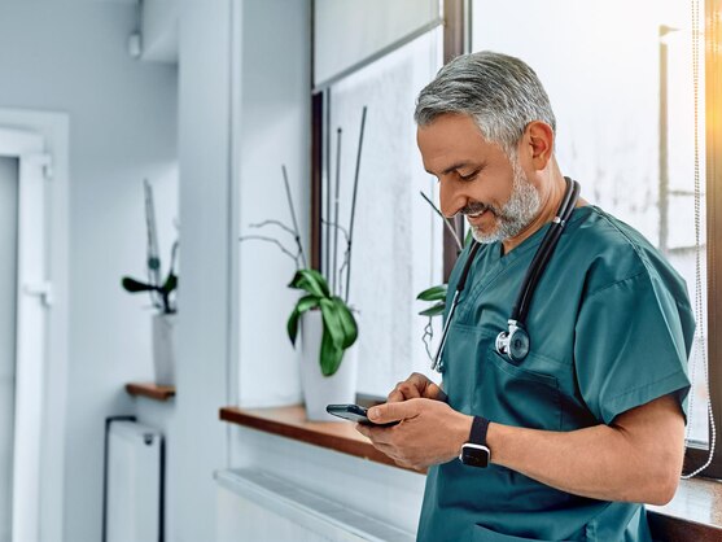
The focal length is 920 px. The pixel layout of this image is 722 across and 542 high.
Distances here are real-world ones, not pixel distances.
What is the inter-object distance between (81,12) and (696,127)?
121 inches

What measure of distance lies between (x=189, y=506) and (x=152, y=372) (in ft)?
3.64

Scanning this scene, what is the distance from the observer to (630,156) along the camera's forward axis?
1.88 metres

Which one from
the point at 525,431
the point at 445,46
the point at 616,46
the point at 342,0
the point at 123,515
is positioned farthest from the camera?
the point at 123,515

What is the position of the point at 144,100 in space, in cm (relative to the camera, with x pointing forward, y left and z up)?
(407, 96, 75)

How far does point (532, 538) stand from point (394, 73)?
5.42 ft

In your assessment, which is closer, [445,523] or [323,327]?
[445,523]

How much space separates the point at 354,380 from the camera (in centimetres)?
251

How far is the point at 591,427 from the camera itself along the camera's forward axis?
45.5 inches

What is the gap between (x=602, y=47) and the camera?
1.94m

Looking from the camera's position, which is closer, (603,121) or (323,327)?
(603,121)

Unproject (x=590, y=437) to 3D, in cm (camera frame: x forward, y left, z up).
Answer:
(113, -28, -20)

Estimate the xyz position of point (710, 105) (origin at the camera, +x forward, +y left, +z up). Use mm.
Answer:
(1586, -601, 284)

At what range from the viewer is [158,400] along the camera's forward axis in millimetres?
3644

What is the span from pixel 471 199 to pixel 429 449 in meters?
0.35

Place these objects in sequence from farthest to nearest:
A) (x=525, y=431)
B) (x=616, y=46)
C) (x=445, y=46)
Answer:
(x=445, y=46)
(x=616, y=46)
(x=525, y=431)

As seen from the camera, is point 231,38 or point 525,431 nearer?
point 525,431

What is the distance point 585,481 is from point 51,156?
325 centimetres

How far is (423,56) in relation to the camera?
2451 mm

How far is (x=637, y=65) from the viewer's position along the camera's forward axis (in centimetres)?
186

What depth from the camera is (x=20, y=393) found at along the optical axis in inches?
149

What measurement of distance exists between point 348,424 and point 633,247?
1.33 metres

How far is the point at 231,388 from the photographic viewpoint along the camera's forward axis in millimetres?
2850
